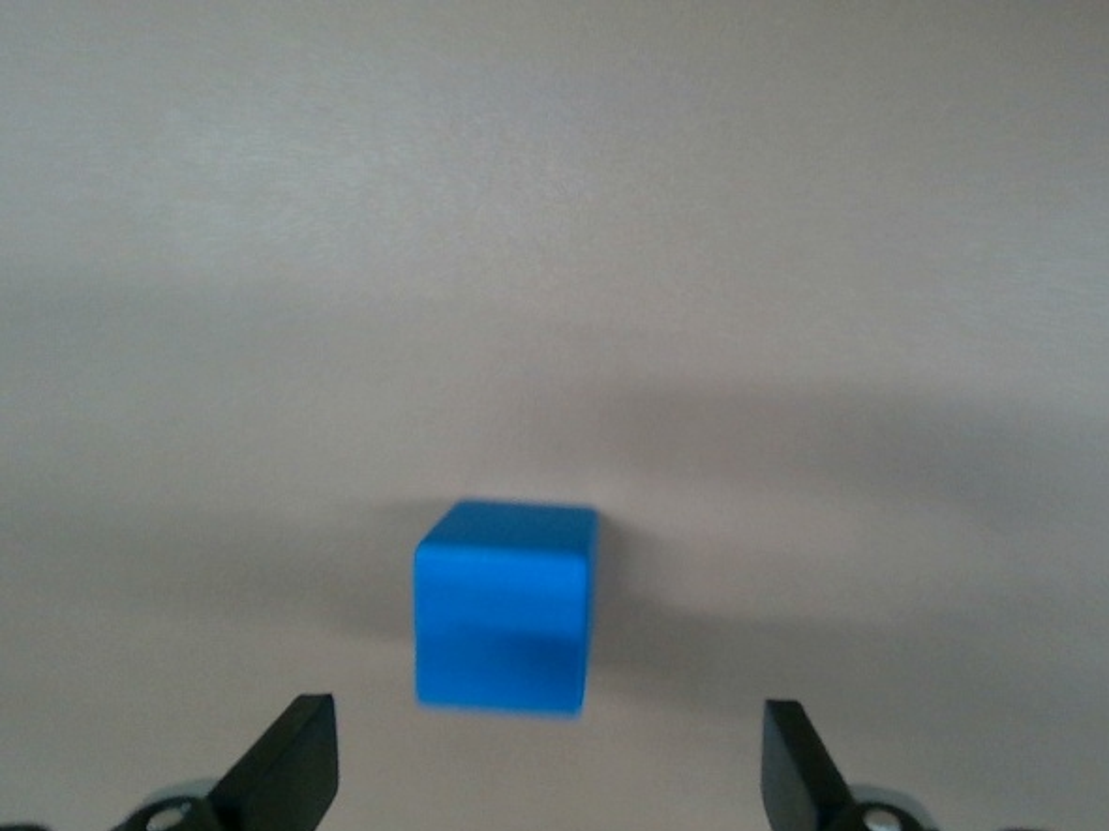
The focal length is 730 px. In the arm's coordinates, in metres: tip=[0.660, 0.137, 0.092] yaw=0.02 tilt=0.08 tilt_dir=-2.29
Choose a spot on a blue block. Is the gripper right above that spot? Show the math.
Blue block: pixel (501, 571)
Spot straight below the gripper: (573, 639)
Error right in the picture ≈ -0.019 m
Error up in the picture ≈ 0.020 m
Picture right, in the arm's axes = (cos(yaw), sin(yaw)) = (cos(0.02), sin(0.02)) = (1.000, 0.020)
Picture up, in the arm's axes = (-sin(yaw), cos(yaw)) = (-0.020, 1.000)
Move = error right × picture right + error up × picture up = -0.019 × (1.000, 0.020) + 0.020 × (-0.020, 1.000) = (-0.019, 0.020) m
Goal = tip + move = (0.660, 0.137) + (-0.019, 0.020) = (0.641, 0.157) m
Distance to move = √((-0.019)² + 0.020²) = 0.028 m
Lined up (within 0.02 m)? 0.028 ≥ 0.02, so no
